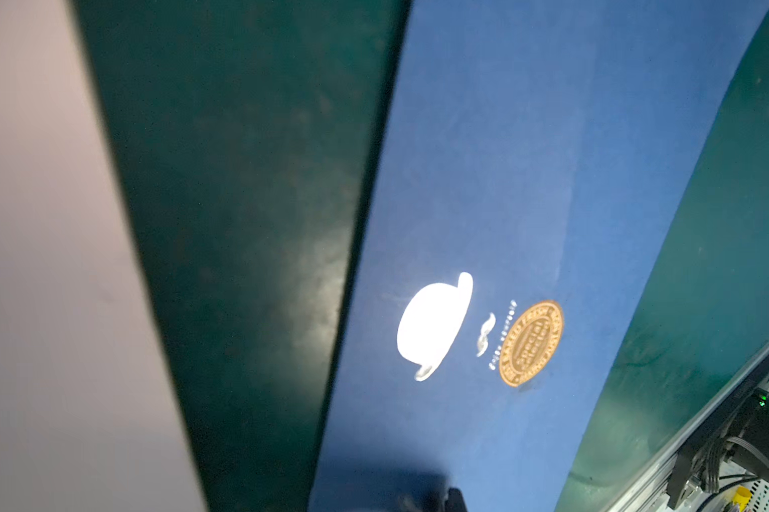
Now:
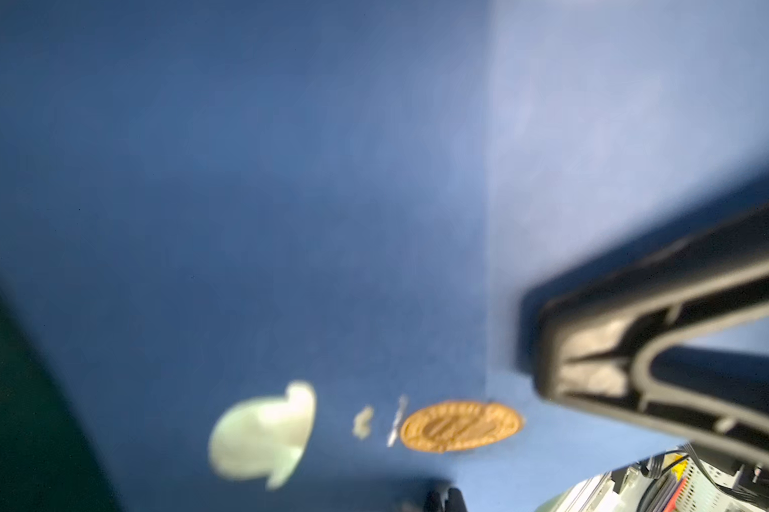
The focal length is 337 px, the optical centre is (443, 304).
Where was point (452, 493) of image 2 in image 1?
on the gripper
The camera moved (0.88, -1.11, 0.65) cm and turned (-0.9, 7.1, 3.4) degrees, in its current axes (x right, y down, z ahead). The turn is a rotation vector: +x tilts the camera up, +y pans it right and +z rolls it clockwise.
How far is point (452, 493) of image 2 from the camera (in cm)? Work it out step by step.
In image 1: it moves with the camera, so can't triangulate
Depth ≈ 8.9 cm
